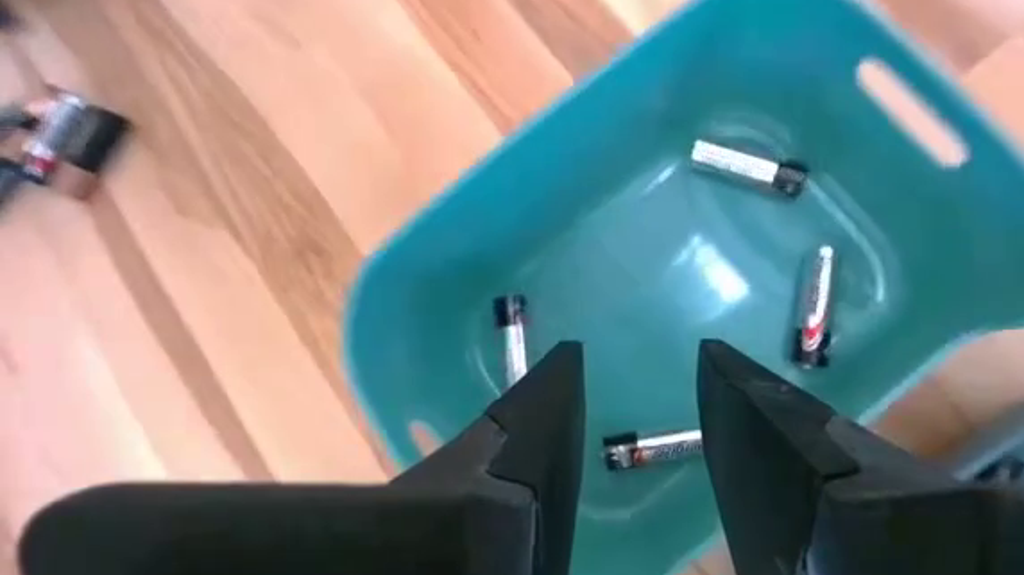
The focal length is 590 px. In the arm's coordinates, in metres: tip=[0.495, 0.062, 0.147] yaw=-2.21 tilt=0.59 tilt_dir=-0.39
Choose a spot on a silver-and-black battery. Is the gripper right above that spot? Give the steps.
Silver-and-black battery: pixel (634, 452)
Where the gripper would land: (656, 383)
Gap right in the picture ≈ -0.008 m
Gap up in the picture ≈ -0.027 m
Picture right, in the arm's axes = (cos(yaw), sin(yaw)) = (cos(-2.21), sin(-2.21)) = (-0.597, -0.803)
Picture up, in the arm's axes = (-sin(yaw), cos(yaw)) = (0.803, -0.597)
Move = gap right × picture right + gap up × picture up = -0.008 × (-0.597, -0.803) + (-0.027) × (0.803, -0.597) = (-0.017, 0.023) m
Target = tip + move = (0.495, 0.062) + (-0.017, 0.023) = (0.478, 0.085) m
Length of the move = √((-0.017)² + 0.023²) = 0.029 m
Lined up (within 0.02 m)? 0.029 ≥ 0.02, so no
